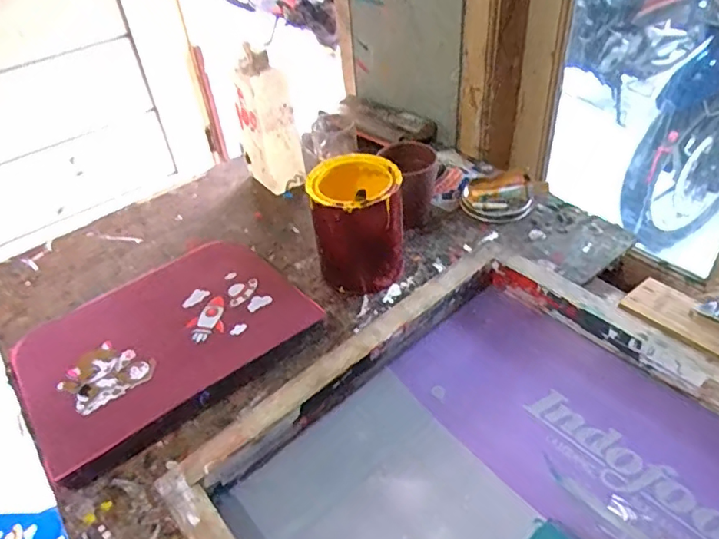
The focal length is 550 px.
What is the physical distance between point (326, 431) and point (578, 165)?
2032 millimetres

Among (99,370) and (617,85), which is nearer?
(99,370)

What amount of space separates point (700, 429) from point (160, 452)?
527mm

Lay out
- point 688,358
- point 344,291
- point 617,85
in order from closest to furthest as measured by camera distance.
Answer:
point 688,358
point 344,291
point 617,85

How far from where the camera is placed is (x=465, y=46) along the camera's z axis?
31.81 inches

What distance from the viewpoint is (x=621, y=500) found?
1.487 feet

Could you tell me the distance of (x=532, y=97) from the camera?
2.786ft

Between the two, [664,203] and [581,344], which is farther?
[664,203]

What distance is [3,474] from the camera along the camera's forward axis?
1.33 metres

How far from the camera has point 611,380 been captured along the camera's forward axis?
0.58 metres

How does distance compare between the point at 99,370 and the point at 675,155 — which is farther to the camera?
the point at 675,155

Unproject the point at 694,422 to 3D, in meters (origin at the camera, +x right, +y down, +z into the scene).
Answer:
(0.325, 0.149, 0.535)

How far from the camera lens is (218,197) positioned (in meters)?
0.89

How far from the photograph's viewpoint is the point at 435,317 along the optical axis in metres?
0.61

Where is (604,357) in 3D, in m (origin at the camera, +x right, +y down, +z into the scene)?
(0.270, 0.097, 0.610)

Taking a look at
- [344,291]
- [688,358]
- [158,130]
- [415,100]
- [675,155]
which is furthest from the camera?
[158,130]

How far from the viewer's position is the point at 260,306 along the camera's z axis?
65.8 centimetres

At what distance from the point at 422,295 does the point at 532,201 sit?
27.5 cm

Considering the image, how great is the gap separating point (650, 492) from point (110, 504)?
0.47m

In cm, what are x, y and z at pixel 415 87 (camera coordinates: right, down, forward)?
(9.7, -31.2, 94.7)

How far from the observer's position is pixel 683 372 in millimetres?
520

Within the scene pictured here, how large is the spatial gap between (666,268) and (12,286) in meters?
0.92

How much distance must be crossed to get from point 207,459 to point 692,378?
0.45 meters
